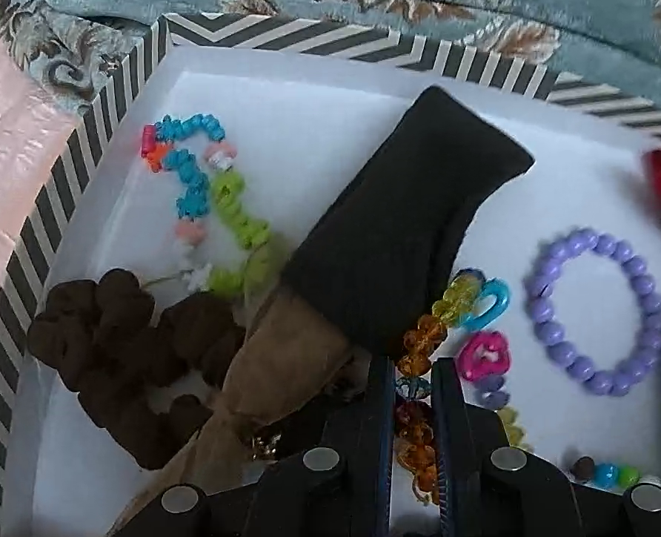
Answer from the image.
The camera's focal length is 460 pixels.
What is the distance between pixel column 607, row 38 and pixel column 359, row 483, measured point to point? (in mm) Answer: The estimated distance from pixel column 359, row 483 to pixel column 607, row 38 is 256 millimetres.
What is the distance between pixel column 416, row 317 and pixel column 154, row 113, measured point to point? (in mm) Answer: The estimated distance from pixel column 154, row 113 to pixel column 416, row 317 is 147 millimetres.
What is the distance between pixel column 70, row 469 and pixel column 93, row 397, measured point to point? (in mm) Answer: The estimated distance from pixel column 93, row 397 to pixel column 70, row 469 is 33 millimetres.
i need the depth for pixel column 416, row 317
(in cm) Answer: Pixel column 416, row 317 lies at roughly 12.9 centimetres from the camera.
